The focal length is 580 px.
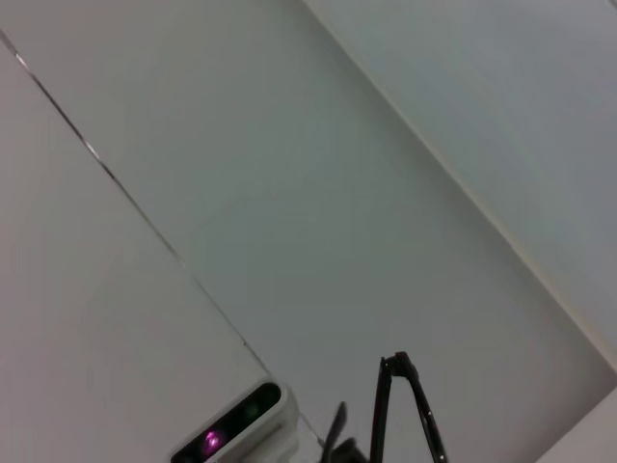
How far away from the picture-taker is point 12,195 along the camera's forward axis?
70.9cm

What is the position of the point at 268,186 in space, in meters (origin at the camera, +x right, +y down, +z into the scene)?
(-0.061, -0.061, 0.759)

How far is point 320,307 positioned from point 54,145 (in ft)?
1.267

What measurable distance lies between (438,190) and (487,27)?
0.268 metres

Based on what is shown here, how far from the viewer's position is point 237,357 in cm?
72.9

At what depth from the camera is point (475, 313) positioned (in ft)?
2.585

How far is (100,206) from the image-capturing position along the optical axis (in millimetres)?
723

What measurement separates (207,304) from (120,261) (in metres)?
0.118

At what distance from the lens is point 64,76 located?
73.4cm

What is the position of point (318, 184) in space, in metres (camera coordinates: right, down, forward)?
(0.004, -0.064, 0.771)

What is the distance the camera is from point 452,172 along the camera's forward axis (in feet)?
2.578

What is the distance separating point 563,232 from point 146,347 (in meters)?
0.521

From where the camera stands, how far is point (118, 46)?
74.8 cm

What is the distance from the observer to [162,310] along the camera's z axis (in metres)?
0.721

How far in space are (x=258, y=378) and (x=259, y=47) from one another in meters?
0.429

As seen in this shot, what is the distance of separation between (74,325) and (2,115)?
27.1 cm

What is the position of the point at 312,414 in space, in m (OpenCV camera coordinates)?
(-0.003, 0.228, 0.737)

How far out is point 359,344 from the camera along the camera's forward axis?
757 millimetres
